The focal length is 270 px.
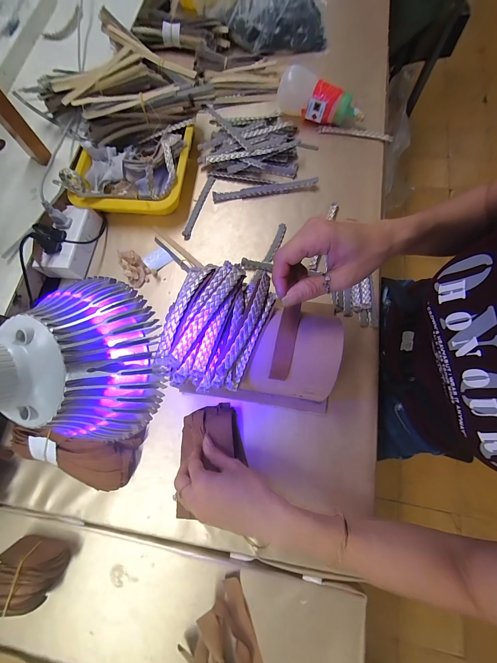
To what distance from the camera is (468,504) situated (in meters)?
0.937

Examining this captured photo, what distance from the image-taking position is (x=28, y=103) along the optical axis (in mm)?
483

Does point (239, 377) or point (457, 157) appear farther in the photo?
point (457, 157)

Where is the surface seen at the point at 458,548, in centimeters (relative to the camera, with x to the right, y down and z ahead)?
(22.3, 23.0, 28.5)

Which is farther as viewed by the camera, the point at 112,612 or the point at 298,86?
the point at 298,86

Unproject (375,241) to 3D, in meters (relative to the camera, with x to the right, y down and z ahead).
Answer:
(0.117, -0.083, 0.248)

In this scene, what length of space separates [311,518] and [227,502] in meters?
0.090

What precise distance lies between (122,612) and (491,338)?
506mm

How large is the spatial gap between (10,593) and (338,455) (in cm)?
41.4

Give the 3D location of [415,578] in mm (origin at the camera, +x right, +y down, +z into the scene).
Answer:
(166, 246, 267)

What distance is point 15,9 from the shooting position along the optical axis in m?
0.605

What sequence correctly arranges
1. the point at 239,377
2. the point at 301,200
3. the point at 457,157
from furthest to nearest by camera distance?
the point at 457,157, the point at 301,200, the point at 239,377

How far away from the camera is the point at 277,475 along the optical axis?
14.05 inches

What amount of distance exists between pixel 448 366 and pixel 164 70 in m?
0.726

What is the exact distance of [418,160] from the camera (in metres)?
1.327

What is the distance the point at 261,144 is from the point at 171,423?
48.9 cm

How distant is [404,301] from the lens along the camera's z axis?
0.435 metres

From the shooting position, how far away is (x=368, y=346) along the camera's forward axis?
397 mm

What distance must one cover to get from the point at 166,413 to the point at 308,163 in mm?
497

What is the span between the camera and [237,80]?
0.539m

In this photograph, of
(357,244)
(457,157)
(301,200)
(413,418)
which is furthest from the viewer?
(457,157)

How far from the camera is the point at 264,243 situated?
45.3cm

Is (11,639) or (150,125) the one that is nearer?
(11,639)
